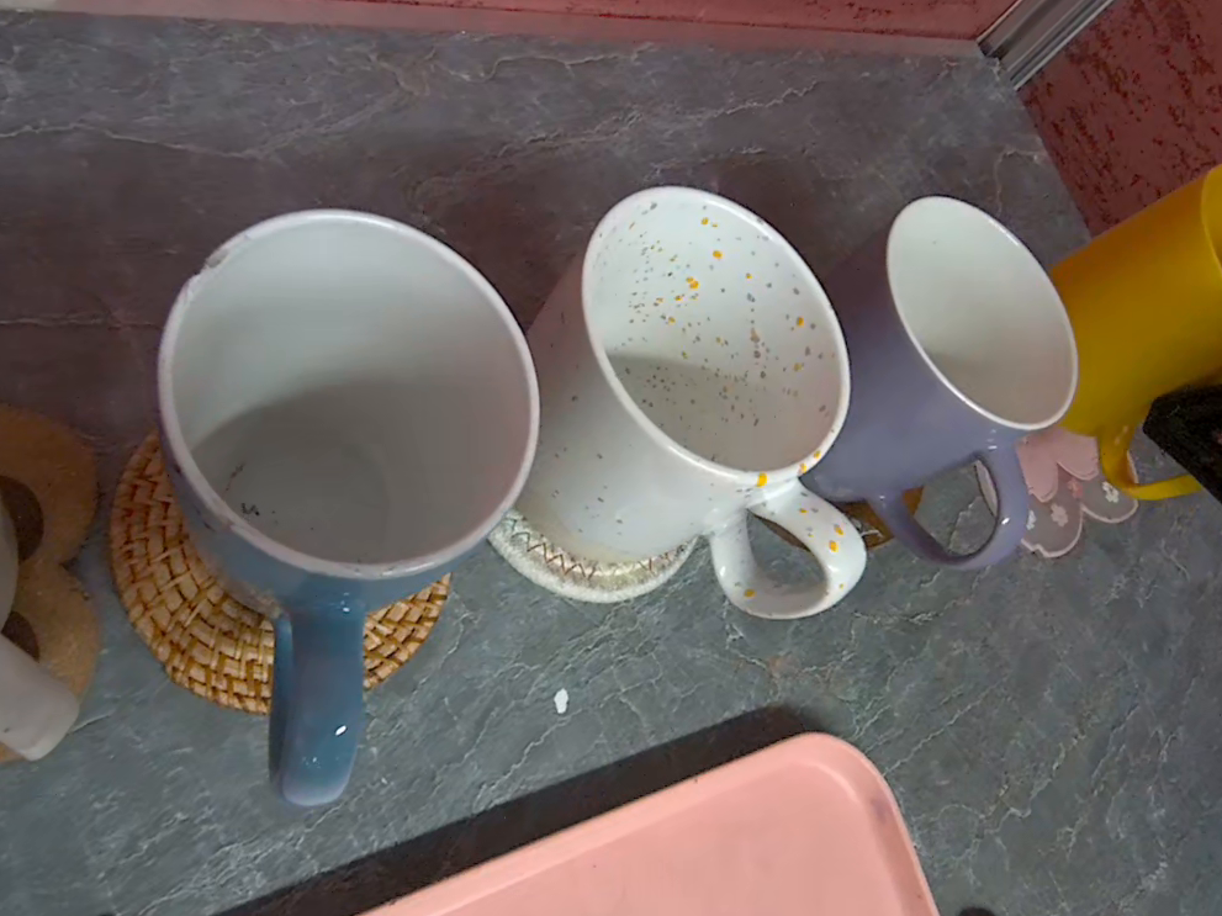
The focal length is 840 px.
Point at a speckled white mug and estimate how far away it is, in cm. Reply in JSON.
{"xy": [692, 366], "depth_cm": 30.9}
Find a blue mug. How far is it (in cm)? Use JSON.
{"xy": [347, 361], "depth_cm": 24.4}
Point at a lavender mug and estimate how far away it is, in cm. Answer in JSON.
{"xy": [947, 305], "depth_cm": 33.7}
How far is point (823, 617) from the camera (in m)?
0.347
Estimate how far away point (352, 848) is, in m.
0.251
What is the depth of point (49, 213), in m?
0.283
